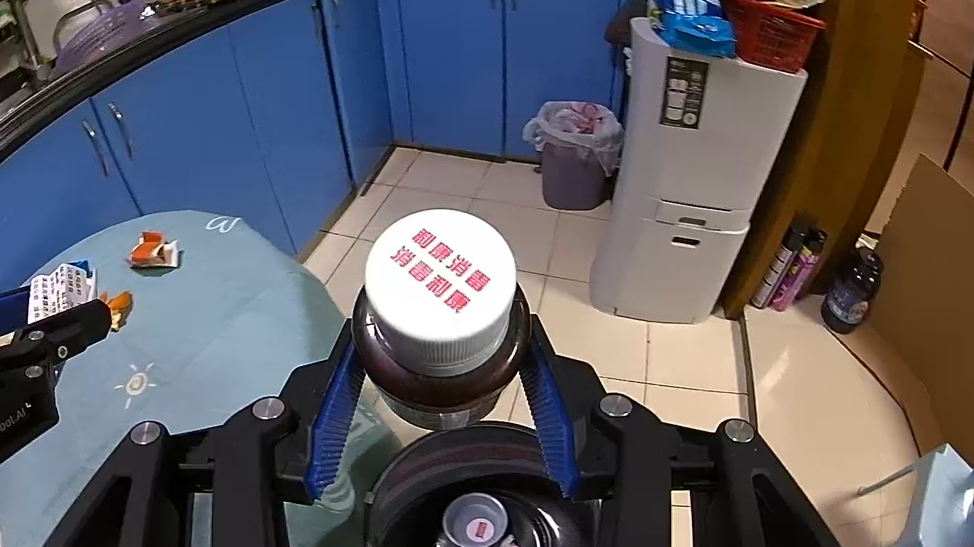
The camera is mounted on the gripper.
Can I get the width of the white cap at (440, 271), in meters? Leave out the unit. 0.028
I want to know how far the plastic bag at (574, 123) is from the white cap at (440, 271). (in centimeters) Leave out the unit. 130.3
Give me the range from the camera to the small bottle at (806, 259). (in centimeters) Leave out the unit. 78.5
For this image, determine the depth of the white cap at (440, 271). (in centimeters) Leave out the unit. 8.0
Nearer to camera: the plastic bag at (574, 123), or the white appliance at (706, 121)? white appliance
